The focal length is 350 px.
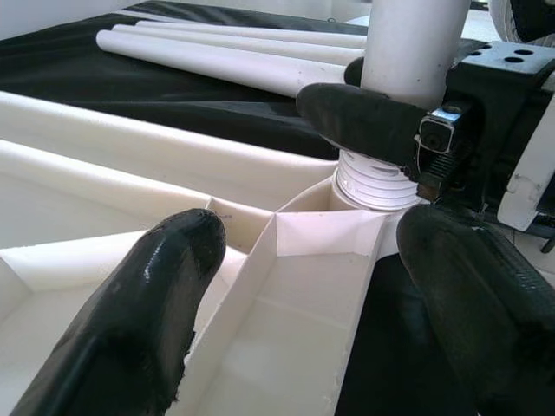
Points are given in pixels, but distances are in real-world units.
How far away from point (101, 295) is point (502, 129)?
125 millimetres

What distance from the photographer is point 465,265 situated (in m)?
0.070

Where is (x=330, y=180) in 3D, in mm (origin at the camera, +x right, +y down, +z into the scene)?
(30, -16, 209)

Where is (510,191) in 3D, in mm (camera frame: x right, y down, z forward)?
(77, -5, 116)

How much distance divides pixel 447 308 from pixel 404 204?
4.61 inches

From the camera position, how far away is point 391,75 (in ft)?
0.480

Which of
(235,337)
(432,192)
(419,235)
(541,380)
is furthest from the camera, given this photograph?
(235,337)

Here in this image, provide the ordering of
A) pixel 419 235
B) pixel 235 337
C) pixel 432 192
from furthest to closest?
pixel 235 337
pixel 432 192
pixel 419 235

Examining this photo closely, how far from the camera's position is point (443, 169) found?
12.4 cm

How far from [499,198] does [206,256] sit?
104mm

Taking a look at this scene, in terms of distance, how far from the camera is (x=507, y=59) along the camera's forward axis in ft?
0.399

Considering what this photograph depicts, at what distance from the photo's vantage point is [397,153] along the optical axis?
0.452 ft

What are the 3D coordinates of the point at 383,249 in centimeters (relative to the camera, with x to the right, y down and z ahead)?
(6.0, 2.4, 20.4)

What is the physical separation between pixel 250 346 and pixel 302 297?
38 mm

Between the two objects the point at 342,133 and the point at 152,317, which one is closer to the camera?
the point at 152,317

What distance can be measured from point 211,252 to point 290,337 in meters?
0.096

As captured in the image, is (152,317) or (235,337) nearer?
(152,317)

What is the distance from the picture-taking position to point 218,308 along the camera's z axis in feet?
0.503

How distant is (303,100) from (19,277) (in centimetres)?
17.9

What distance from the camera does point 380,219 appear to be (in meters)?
0.188

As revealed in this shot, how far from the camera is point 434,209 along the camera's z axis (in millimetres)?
88

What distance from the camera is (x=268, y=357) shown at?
162 millimetres

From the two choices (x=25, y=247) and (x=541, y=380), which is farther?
(x=25, y=247)
